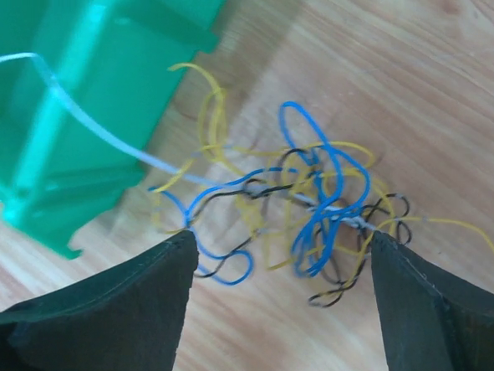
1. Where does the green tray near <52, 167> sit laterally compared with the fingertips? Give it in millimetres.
left by 94 mm
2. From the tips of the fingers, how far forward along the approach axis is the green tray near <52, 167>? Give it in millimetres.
22 mm
